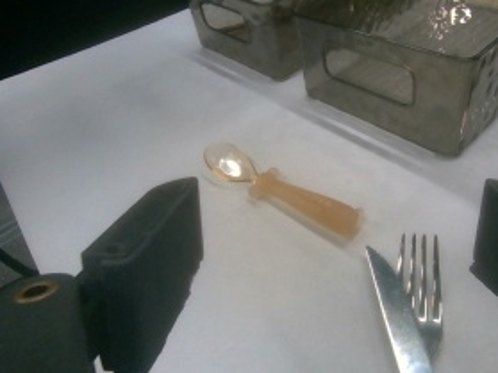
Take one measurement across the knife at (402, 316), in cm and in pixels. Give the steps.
Real size ≈ 1.5 cm
Edge pixels: (384, 322), (413, 313)
Size in the image = √((413 − 384)² + (322 − 313)²) = 30 px
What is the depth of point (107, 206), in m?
0.28
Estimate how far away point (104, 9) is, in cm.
107.4
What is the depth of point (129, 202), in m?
0.28
